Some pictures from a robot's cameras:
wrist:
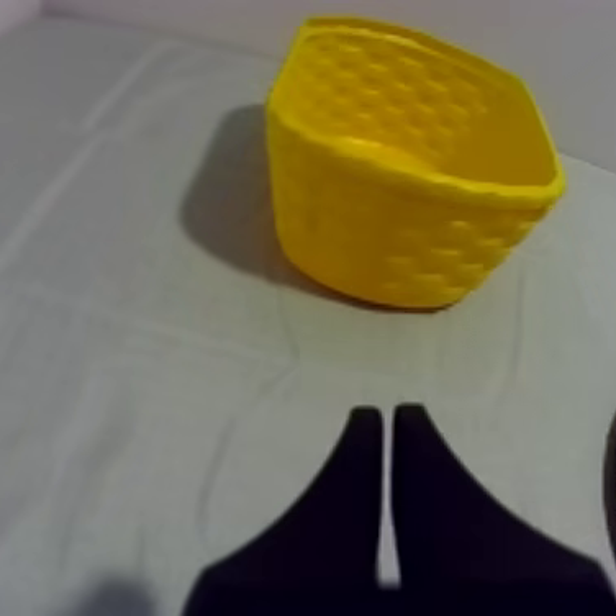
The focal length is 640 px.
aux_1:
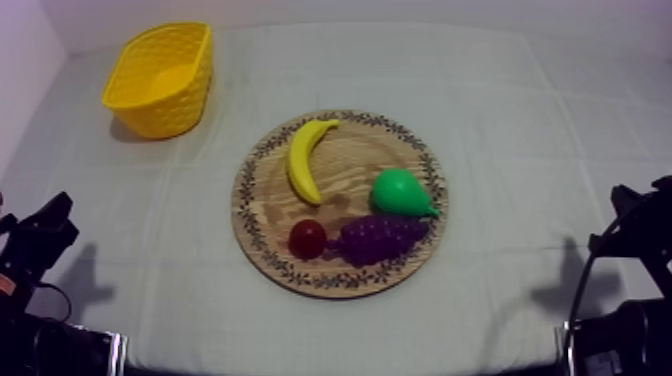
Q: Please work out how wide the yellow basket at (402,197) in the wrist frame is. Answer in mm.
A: about 175 millimetres
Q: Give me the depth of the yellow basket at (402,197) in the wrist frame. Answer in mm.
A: about 345 millimetres
